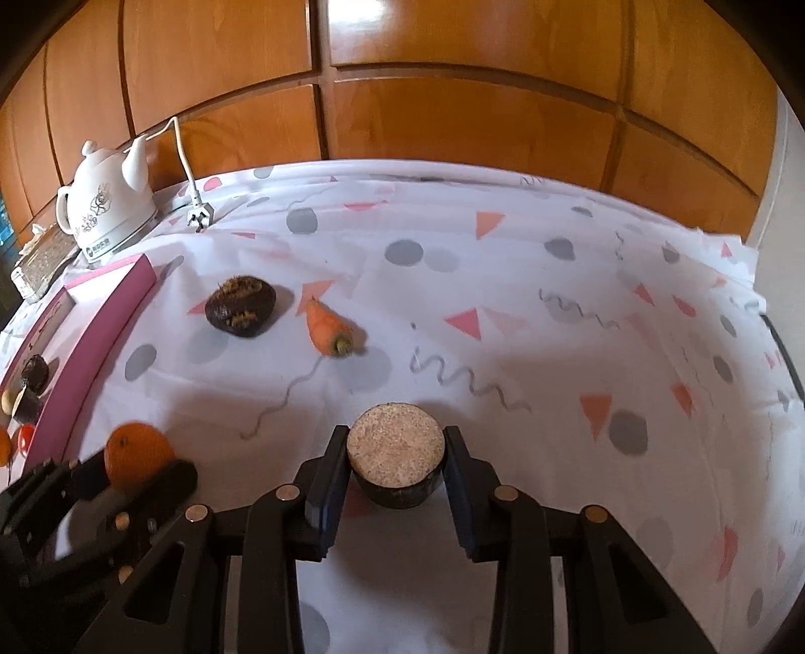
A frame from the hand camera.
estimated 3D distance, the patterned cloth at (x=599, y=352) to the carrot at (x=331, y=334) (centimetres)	16.7
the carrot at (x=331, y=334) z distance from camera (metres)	0.160
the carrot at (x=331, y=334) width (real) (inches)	0.8
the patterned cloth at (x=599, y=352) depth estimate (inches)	6.7
